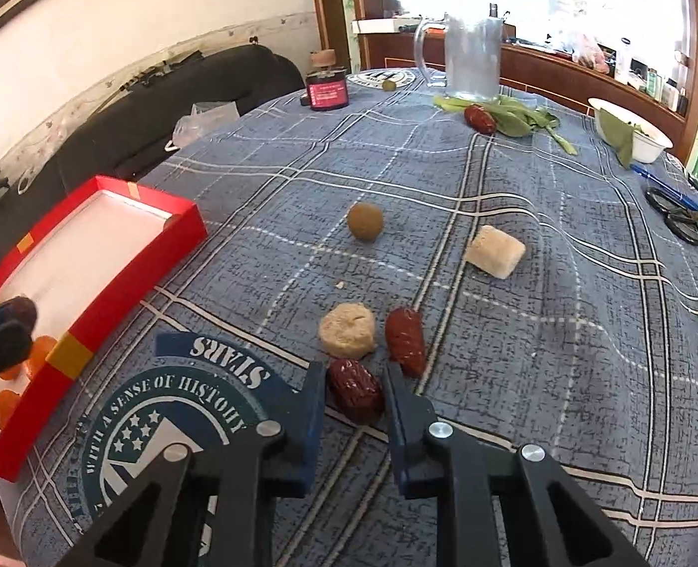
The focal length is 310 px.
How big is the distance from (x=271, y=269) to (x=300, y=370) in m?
0.069

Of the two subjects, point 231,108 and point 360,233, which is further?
point 231,108

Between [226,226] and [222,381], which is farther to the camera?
[226,226]

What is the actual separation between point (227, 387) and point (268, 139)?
0.296 metres

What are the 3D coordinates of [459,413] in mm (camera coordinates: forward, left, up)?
(112, -45, -53)

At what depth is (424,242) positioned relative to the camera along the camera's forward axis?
0.181 metres

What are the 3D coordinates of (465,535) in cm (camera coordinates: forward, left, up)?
(3.9, -2.2, -4.6)

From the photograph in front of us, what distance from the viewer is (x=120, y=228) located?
23.1 cm

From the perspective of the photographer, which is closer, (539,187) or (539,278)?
(539,278)

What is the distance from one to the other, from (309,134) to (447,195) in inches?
7.44

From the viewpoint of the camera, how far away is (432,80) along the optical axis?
359mm

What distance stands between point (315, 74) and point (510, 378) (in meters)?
0.424

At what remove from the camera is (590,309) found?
0.120 metres

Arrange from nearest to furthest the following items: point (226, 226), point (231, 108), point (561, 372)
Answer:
point (561, 372) < point (226, 226) < point (231, 108)

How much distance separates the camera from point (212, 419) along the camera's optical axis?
120 millimetres

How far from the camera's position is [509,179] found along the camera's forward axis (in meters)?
0.193

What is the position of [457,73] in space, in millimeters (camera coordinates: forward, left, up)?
(328, -146, 288)

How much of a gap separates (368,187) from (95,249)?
0.257 meters

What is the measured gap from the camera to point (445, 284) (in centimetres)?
15.9

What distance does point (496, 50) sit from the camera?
282 millimetres

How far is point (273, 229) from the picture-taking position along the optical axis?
0.672ft

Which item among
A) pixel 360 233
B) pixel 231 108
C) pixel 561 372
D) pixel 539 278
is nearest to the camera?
pixel 561 372

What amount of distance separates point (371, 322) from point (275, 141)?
0.903ft
